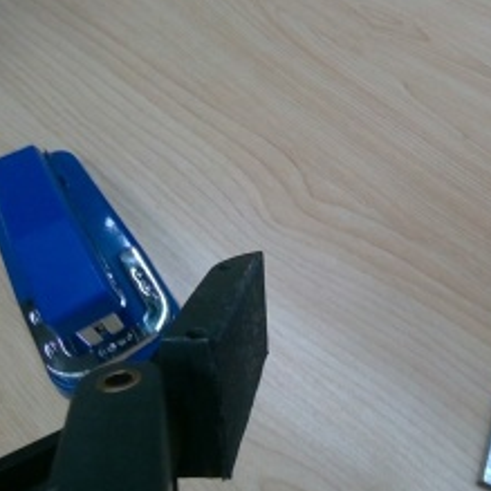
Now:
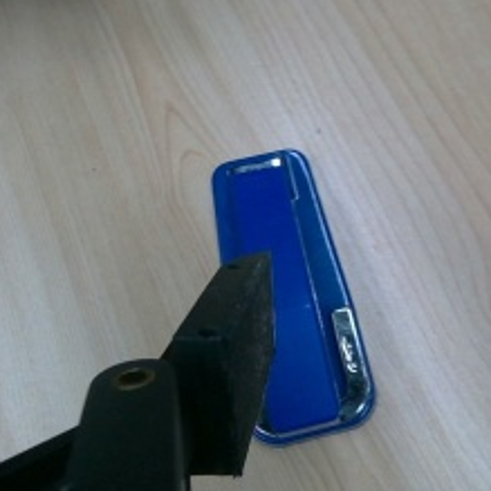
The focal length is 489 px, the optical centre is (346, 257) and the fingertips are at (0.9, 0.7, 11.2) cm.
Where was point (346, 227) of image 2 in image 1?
[127, 200]
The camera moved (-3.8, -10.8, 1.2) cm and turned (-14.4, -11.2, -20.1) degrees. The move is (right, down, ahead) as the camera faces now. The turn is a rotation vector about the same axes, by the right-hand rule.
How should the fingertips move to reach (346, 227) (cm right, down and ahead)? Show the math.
In image 1: (127, 200)
Lens distortion: small
With the camera's turn undone = (127, 200) rotated by (14.4, 11.2, 20.1) degrees = (274, 20)
Parallax in y = 20 - 227 = -207 px
Pixels from centre = 20 - 257 = -237 px
Depth = (focal length * move down - pixels from centre * move ahead) / parallax = (489 * (-10.8) - (-237) * 1.2) / (-207) = (-5281.2 - (-284.4)) / (-207) = -4996.8 / (-207) = 24.1 cm
Right of the camera = (x - centre x) * depth / focal length = (346 - 346) * 24.1 / 489 = 0.0 cm
Down from the camera = (y - centre y) * depth / focal length = (227 - 257) * 24.1 / 489 = -1.5 cm
From the fingertips = (right, down, depth) - fingertips = (0.0, -1.5, 24.1) - (0.9, 0.7, 11.2) = (-0.9, -2.2, 12.9) cm
Between the fingers? no
